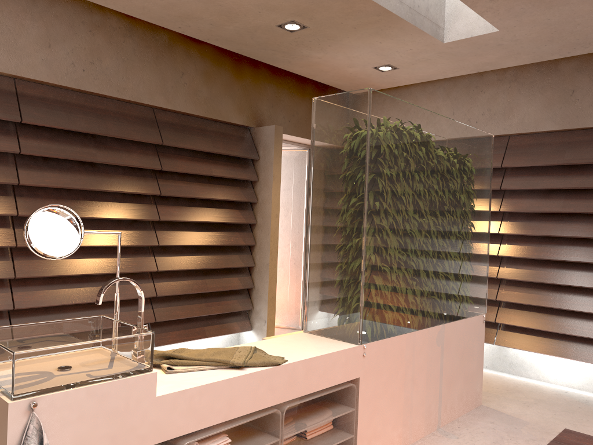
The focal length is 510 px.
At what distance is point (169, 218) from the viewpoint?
3.89 metres

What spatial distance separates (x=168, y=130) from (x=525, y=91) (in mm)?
2966

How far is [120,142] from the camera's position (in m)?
3.68

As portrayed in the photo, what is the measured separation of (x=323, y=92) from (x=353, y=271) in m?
3.25

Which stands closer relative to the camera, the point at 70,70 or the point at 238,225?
the point at 70,70

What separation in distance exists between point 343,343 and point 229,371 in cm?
69

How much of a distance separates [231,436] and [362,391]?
2.25ft

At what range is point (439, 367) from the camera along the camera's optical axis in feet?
9.78

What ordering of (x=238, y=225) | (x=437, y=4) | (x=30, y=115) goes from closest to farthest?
(x=30, y=115)
(x=437, y=4)
(x=238, y=225)

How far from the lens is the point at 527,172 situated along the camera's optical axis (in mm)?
4298

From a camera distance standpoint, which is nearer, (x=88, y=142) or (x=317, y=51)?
(x=88, y=142)

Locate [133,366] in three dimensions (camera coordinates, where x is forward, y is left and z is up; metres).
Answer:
(1.55, 0.49, -0.43)

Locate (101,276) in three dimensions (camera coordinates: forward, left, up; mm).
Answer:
(3600, 1366, -376)

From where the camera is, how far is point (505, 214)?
4.43 meters

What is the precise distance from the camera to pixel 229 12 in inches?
130

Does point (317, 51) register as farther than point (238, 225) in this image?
No

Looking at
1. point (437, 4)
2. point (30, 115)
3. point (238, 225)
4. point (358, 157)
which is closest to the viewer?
point (358, 157)

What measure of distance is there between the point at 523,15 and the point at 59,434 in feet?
10.8

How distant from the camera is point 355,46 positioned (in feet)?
12.6

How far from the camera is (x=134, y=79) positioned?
373 cm

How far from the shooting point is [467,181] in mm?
3174

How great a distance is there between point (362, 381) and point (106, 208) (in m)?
2.16

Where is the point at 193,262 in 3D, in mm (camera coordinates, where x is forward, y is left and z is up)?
(4095, 820, -316)
